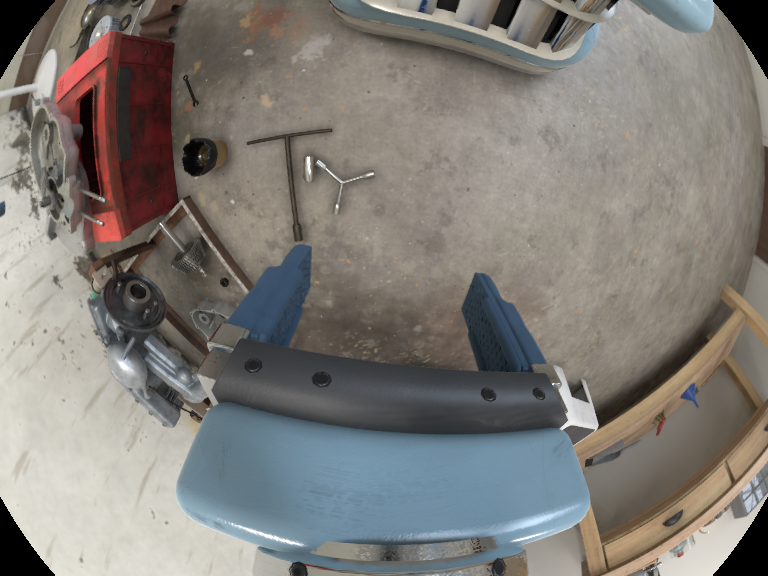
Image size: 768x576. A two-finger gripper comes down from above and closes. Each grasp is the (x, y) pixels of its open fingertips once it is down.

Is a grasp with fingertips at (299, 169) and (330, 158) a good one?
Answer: Yes

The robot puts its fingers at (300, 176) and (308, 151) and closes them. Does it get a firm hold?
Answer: No

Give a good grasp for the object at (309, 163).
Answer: [[329, 184], [349, 170]]

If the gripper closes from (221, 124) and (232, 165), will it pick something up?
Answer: No

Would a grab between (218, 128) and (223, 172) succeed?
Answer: No

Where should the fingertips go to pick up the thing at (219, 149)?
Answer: [[209, 133], [213, 174]]

